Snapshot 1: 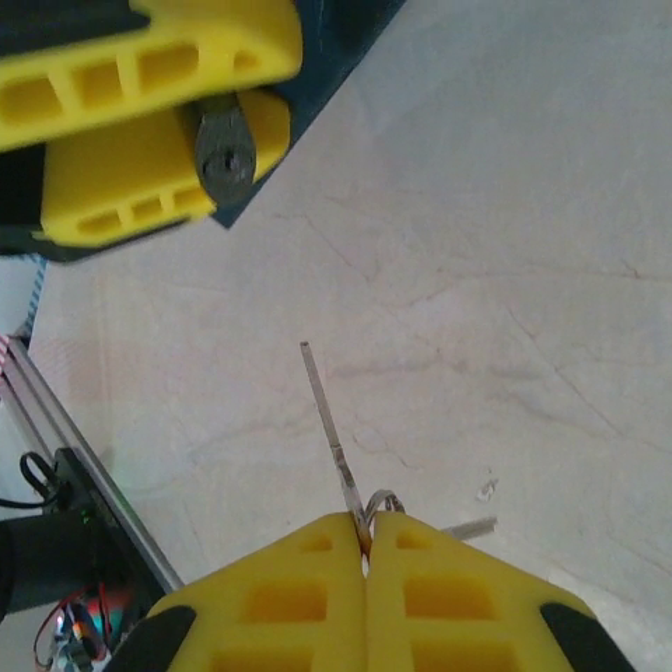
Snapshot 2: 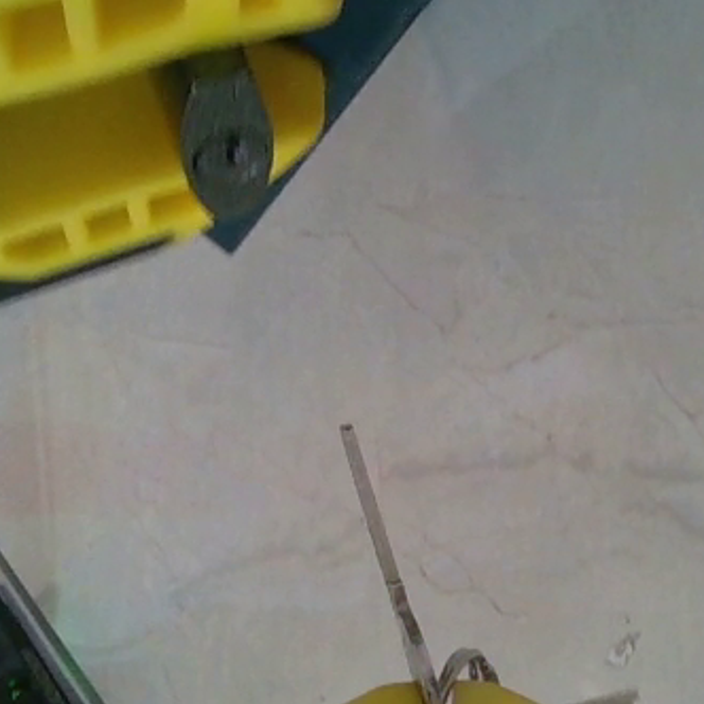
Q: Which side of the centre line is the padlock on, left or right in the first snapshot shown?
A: Left
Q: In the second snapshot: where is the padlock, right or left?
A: Left
